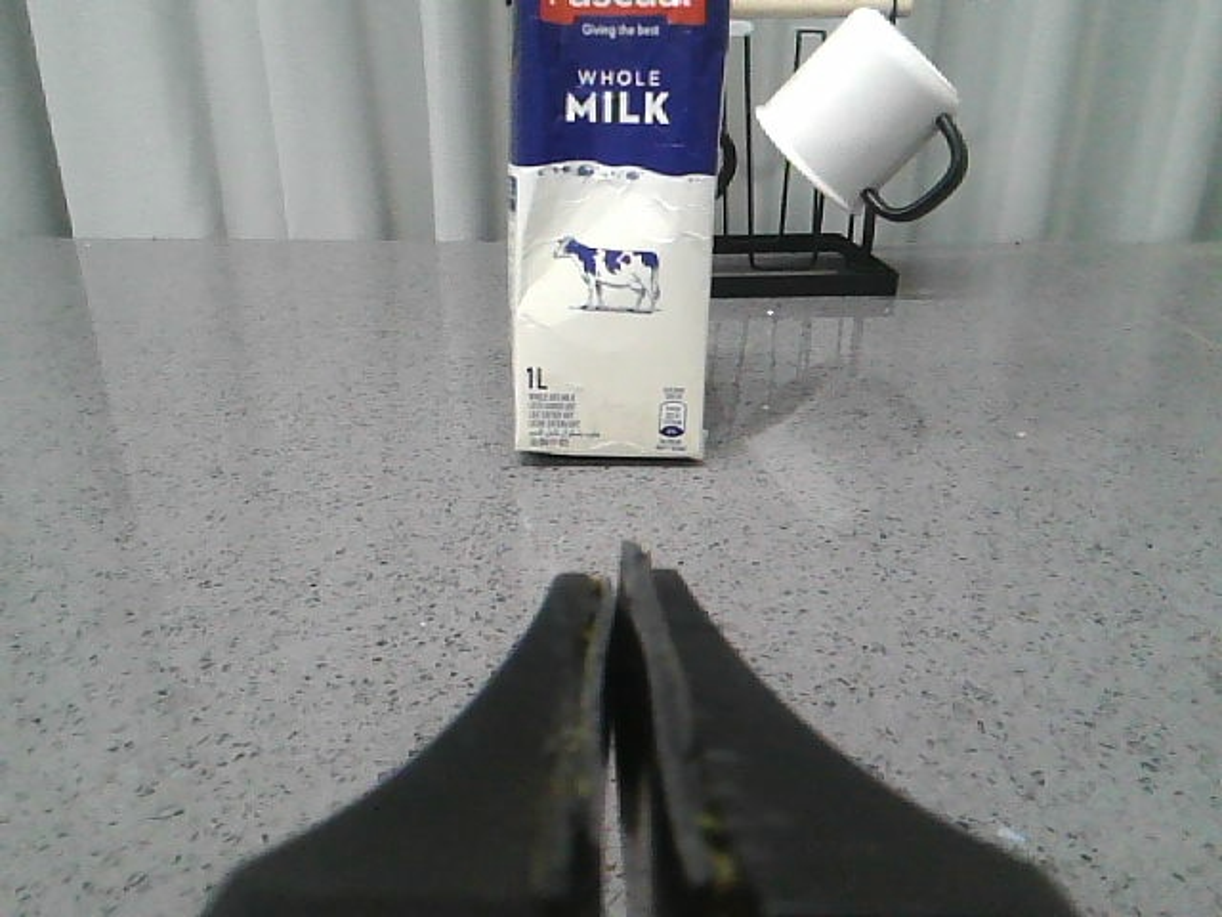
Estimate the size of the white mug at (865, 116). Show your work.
Physical size ~ 11.1 cm
Endpoints: (809, 60), (945, 196)
Apparent size = sqrt((945 - 809)**2 + (196 - 60)**2) = 192 px
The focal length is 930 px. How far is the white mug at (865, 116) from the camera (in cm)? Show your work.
Depth = focal length * physical size / apparent size = 930 * 11.1 / 192 = 53.8 cm
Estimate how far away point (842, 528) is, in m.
0.322
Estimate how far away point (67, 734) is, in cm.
23.0
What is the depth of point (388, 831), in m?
0.062
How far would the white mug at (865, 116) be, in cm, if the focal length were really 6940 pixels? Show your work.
Depth = focal length * physical size / apparent size = 6940 * 11.1 / 192 = 401.2 cm
